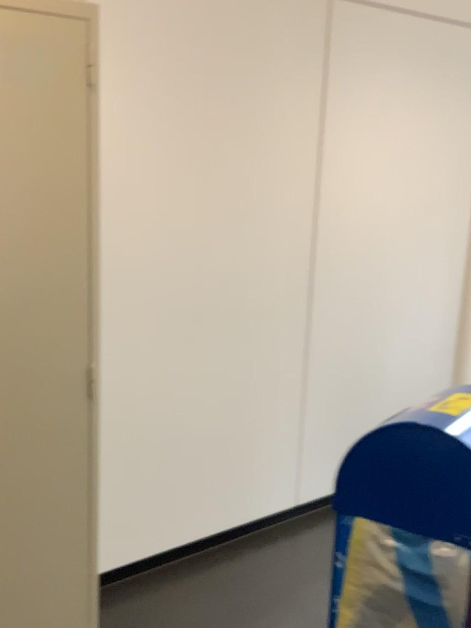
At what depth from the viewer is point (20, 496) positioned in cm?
232

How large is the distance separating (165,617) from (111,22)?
1.92m

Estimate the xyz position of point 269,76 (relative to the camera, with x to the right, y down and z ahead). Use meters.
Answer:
(0.12, -0.86, 3.31)

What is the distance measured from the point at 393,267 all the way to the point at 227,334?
3.19ft

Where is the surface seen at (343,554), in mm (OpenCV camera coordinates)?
(229, 508, 1856)

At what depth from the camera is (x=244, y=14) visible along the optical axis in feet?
10.4

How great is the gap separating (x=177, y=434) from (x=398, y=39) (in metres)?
1.88

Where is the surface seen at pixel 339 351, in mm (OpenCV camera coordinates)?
(454, 160, 3868)

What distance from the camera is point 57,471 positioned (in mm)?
2391

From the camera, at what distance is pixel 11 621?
236cm

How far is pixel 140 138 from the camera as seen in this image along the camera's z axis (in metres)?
2.91

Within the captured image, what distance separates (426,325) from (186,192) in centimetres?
157

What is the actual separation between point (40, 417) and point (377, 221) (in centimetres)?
200

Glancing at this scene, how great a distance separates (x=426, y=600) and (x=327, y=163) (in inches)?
87.1

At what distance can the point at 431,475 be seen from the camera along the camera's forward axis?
173 cm

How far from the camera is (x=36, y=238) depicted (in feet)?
7.34

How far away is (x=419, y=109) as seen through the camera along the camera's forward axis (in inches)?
154

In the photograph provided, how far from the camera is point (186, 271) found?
10.5 feet
